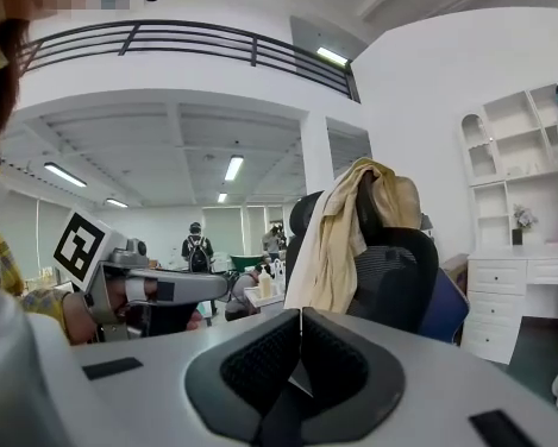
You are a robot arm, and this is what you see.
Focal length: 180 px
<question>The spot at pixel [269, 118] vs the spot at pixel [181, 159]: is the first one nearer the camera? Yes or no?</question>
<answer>yes</answer>
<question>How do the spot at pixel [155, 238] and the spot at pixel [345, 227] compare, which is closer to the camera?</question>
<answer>spot at pixel [345, 227]</answer>
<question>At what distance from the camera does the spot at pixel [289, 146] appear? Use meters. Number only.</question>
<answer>3.20</answer>
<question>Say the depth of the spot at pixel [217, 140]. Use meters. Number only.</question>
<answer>2.76</answer>
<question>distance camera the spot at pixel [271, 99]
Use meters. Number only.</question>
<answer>1.64</answer>
